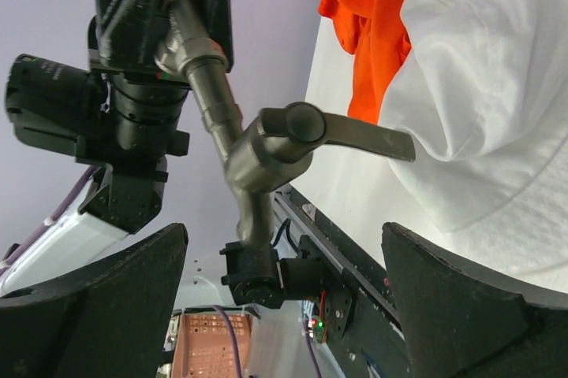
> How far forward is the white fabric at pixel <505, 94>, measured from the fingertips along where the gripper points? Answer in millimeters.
95 millimeters
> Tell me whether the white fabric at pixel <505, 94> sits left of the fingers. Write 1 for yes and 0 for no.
0
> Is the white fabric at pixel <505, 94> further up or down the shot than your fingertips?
up
